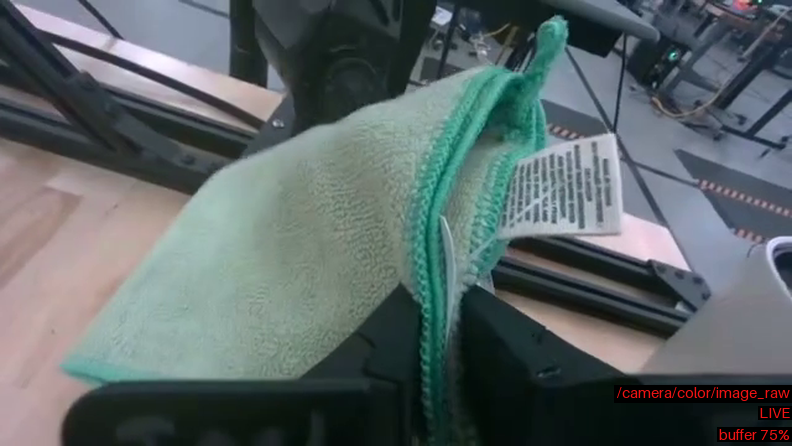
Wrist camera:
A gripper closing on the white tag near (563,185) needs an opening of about 3 cm.
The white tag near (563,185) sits 10 cm from the camera.
